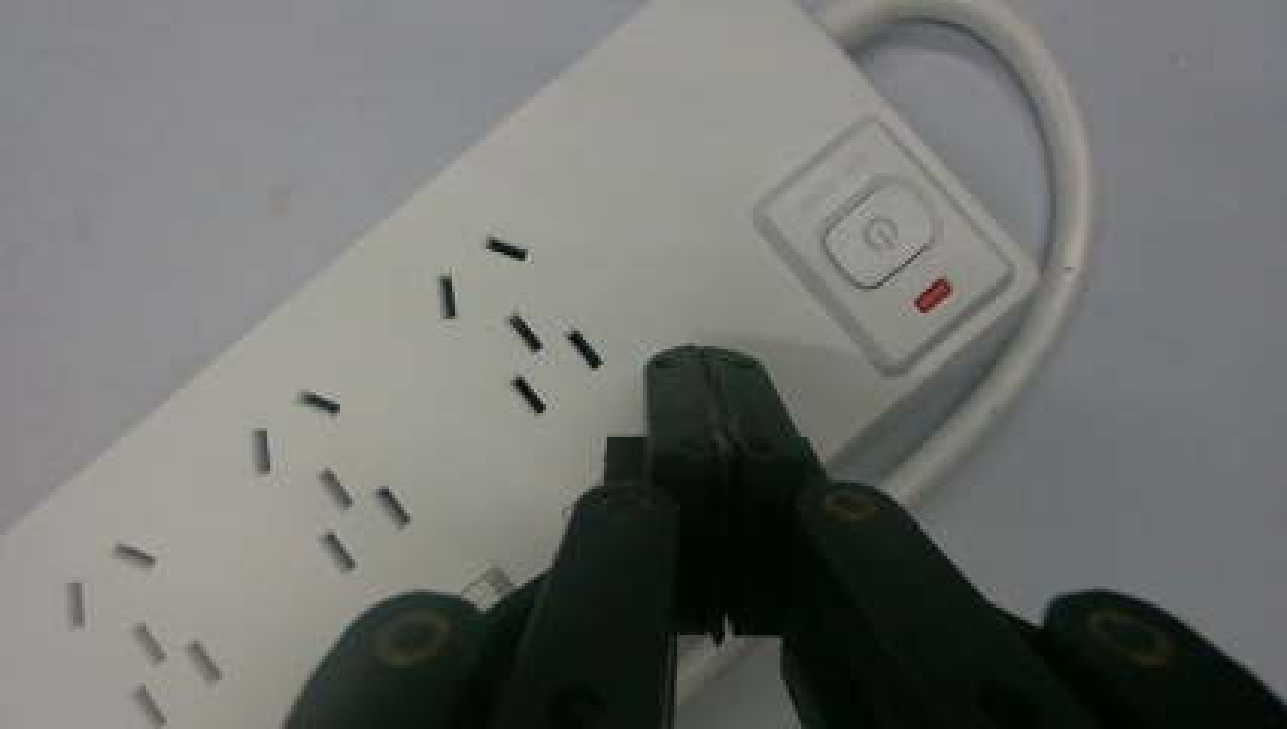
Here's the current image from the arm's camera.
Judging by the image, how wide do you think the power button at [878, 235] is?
About 1.2 cm across.
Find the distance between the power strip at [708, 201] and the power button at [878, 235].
Close to 3.0 cm.
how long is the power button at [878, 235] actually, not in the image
Roughly 1.8 cm at its longest.
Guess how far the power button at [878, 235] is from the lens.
I'd estimate 11.2 cm.
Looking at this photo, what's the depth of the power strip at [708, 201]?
It's about 11.7 cm away.
